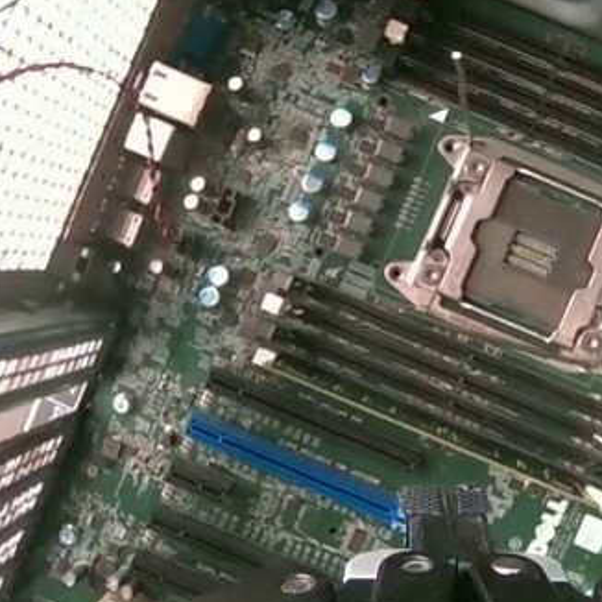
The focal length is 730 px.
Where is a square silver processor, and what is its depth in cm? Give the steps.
Location: (532, 253)
Edge pixels: (496, 340), (564, 168)
Apparent size = √((564 − 496)² + (340 − 168)²) = 185 px
True size ≈ 7.5 cm
Depth = focal length × true size / apparent size = 730 × 7.5 / 185 = 29.6 cm
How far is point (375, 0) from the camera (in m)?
0.296
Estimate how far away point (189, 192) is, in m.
0.297
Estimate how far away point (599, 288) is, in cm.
29.1
